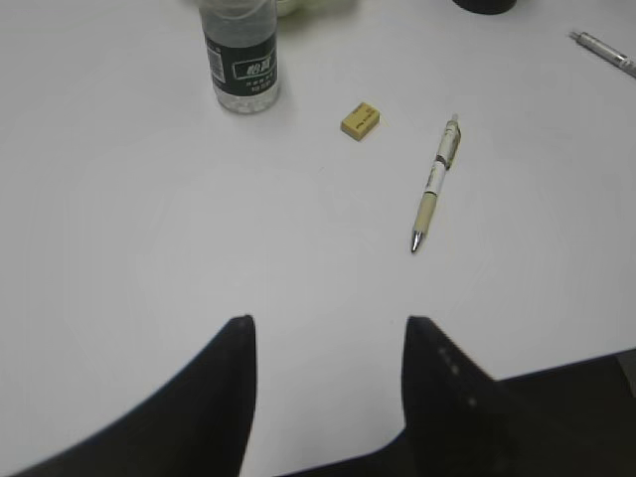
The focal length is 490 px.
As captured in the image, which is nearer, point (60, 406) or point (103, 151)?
point (60, 406)

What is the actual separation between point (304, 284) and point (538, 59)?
1.110ft

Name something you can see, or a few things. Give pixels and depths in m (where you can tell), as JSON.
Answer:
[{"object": "water bottle", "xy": [239, 62]}, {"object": "pen", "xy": [436, 183], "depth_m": 0.403}, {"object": "yellow eraser", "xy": [360, 119], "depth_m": 0.432}]

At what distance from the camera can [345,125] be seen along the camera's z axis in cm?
43.0

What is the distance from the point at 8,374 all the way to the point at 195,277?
5.21 inches

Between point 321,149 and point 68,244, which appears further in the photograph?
point 321,149

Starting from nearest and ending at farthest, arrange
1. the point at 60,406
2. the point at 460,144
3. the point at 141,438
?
the point at 141,438
the point at 60,406
the point at 460,144

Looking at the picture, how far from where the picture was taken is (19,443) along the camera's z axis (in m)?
0.303

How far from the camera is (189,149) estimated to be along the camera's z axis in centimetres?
42.2

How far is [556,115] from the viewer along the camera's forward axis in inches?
17.99

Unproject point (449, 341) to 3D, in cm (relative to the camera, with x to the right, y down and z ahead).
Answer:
(2.7, 2.5, 10.1)

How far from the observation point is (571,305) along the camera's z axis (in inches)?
14.29

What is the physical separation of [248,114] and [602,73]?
1.151ft

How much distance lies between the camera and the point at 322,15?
516 mm

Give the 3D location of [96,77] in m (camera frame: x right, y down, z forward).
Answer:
(-0.206, -0.134, 0.460)

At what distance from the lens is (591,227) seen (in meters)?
0.398

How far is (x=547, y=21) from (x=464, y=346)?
14.83 inches

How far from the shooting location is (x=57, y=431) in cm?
30.7
